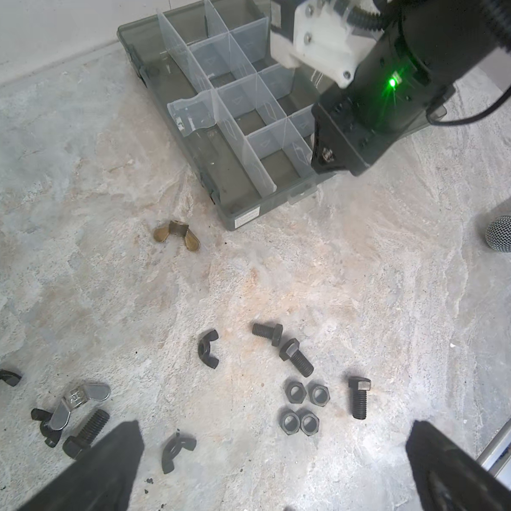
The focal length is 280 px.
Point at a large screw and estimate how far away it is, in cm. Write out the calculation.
Location: (361, 384)
Endpoints: (359, 377), (359, 419)
Apparent span = 419 - 377 = 42 px
Physical span ≈ 4.5 cm
Distance from the camera = focal length · physical span / apparent span = 280 · 4.5 / 42 = 30.0 cm
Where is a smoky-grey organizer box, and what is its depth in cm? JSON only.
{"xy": [233, 103], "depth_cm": 38.8}
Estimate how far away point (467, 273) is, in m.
0.395
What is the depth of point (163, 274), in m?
0.345
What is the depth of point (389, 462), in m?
0.318
